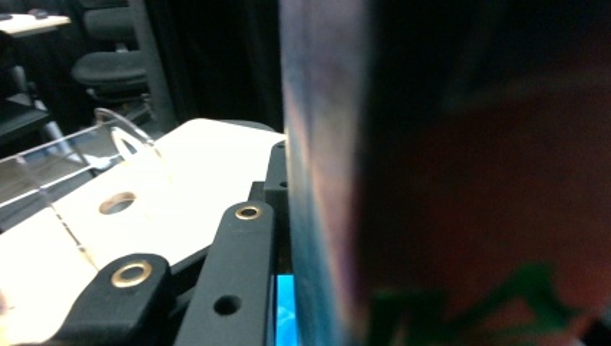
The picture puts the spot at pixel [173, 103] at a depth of 1439 millimeters.
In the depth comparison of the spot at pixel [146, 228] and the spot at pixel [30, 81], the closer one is the spot at pixel [146, 228].
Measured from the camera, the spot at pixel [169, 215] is 397 millimeters away.
